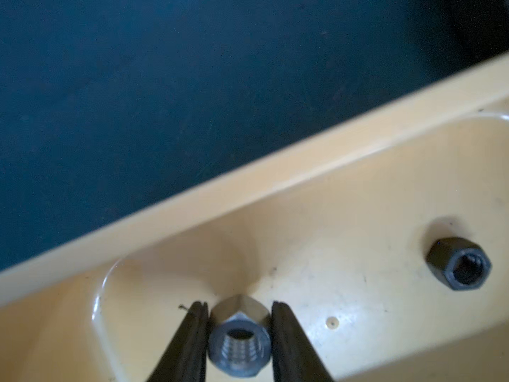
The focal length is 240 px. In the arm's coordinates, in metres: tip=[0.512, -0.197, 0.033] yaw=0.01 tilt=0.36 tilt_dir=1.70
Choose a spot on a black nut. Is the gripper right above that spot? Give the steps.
Black nut: pixel (458, 263)
Going straight down, the gripper lands at: (240, 316)
Error right in the picture ≈ 0.090 m
Error up in the picture ≈ 0.018 m
Picture right, in the arm's axes = (cos(yaw), sin(yaw)) = (cos(0.01), sin(0.01)) = (1.000, 0.010)
Picture up, in the arm's axes = (-sin(yaw), cos(yaw)) = (-0.010, 1.000)
Move = error right × picture right + error up × picture up = 0.090 × (1.000, 0.010) + 0.018 × (-0.010, 1.000) = (0.090, 0.019) m
New position = tip + move = (0.512, -0.197) + (0.090, 0.019) = (0.602, -0.178) m
Distance to move = √(0.090² + 0.019²) = 0.092 m
Lined up (within 0.02 m)? 0.092 ≥ 0.02, so no
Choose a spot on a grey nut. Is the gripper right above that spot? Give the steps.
Grey nut: pixel (239, 348)
Going straight down, the gripper lands at: (240, 316)
Error right in the picture ≈ 0.000 m
Error up in the picture ≈ -0.004 m
Picture right, in the arm's axes = (cos(yaw), sin(yaw)) = (cos(0.01), sin(0.01)) = (1.000, 0.010)
Picture up, in the arm's axes = (-sin(yaw), cos(yaw)) = (-0.010, 1.000)
Move = error right × picture right + error up × picture up = 0.000 × (1.000, 0.010) + (-0.004) × (-0.010, 1.000) = (0.000, -0.004) m
New position = tip + move = (0.512, -0.197) + (0.000, -0.004) = (0.512, -0.201) m
Distance to move = √(0.000² + (-0.004)²) = 0.004 m
Lined up (within 0.02 m)? 0.004 < 0.02, so yes
